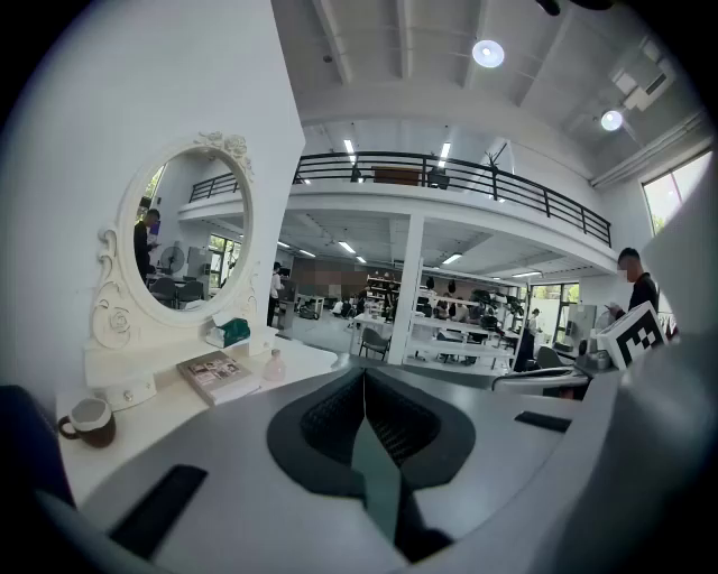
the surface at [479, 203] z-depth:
2.17 m
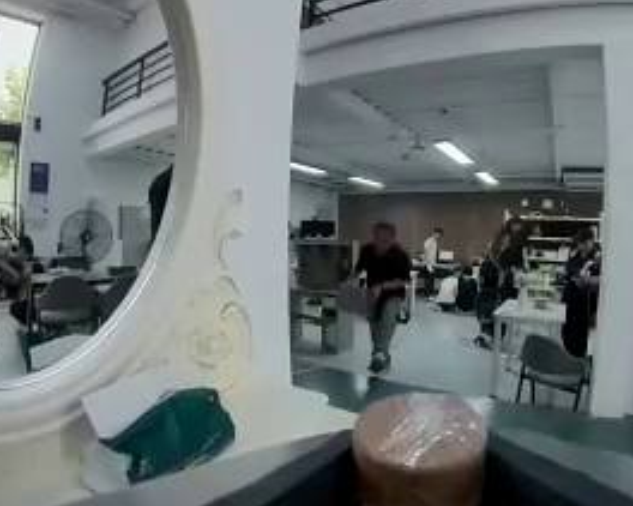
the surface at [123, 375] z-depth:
0.41 m
